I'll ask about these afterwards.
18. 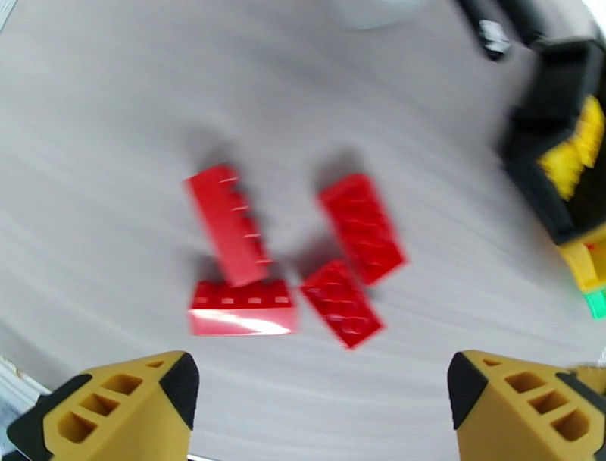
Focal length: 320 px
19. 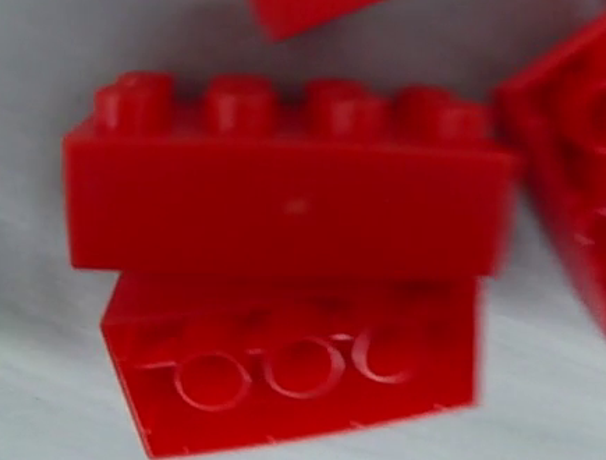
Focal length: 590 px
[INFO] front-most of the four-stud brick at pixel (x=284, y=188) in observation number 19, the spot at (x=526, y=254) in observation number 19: The four-stud brick at pixel (x=284, y=188) in observation number 19
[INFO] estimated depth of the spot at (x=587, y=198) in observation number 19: 10 centimetres
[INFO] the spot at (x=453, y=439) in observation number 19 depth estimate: 14 centimetres
